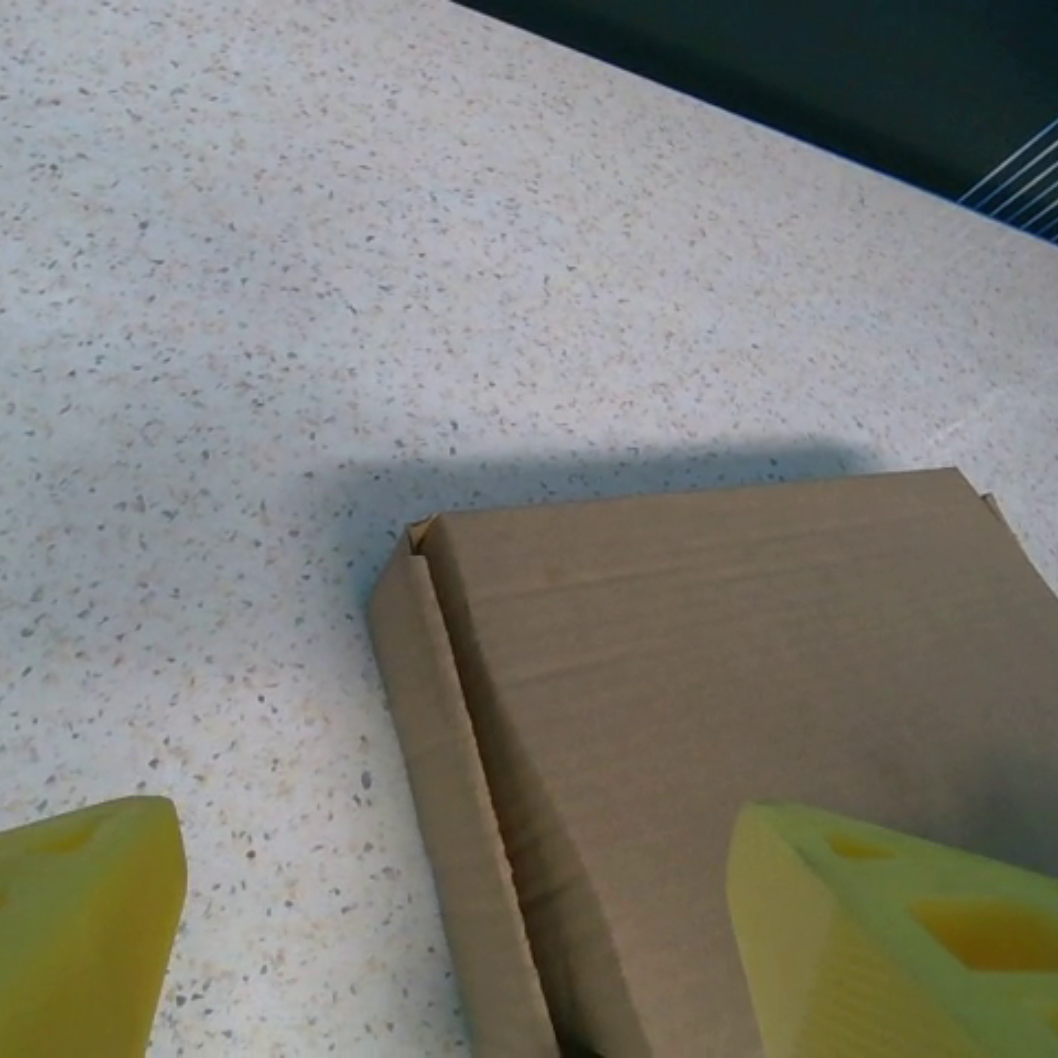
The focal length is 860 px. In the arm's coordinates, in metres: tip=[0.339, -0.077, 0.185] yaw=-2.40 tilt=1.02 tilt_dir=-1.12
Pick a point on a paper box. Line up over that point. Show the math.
Paper box: pixel (772, 704)
Spot straight below the gripper: (184, 919)
Offset right in the image ≈ 0.155 m
Offset up in the image ≈ 0.063 m
Image right, in the arm's axes = (cos(yaw), sin(yaw)) = (cos(-2.40), sin(-2.40)) = (-0.737, -0.675)
Image up, in the arm's axes = (-sin(yaw), cos(yaw)) = (0.675, -0.737)
Move = offset right * image right + offset up * image up = 0.155 * (-0.737, -0.675) + 0.063 * (0.675, -0.737) = (-0.072, -0.151) m
Target = tip + move = (0.339, -0.077) + (-0.072, -0.151) = (0.267, -0.228) m
Length of the move = sqrt((-0.072)^2 + (-0.151)^2) = 0.167 m
Lined up to begin with (within 0.02 m)? 0.167 >= 0.02, so no
